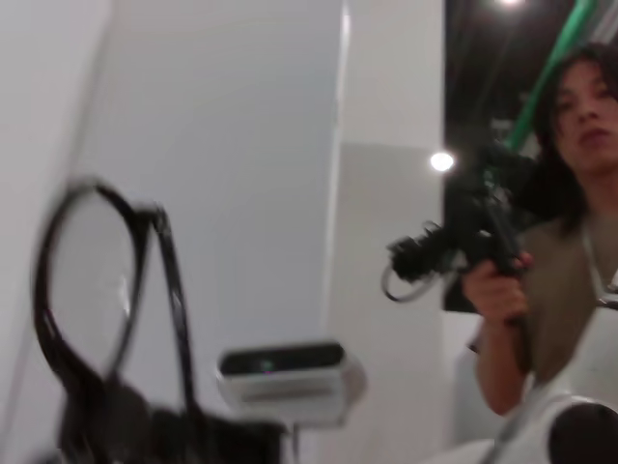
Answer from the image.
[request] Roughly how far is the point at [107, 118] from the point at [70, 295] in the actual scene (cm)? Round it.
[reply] Roughly 27 centimetres
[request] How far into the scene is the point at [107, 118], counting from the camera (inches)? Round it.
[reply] Roughly 35 inches
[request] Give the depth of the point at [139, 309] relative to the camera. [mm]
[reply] Roughly 801 millimetres
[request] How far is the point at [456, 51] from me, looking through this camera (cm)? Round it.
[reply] Roughly 377 centimetres
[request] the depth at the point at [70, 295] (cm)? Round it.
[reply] Roughly 81 centimetres
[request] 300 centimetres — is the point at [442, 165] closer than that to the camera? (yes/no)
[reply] Yes
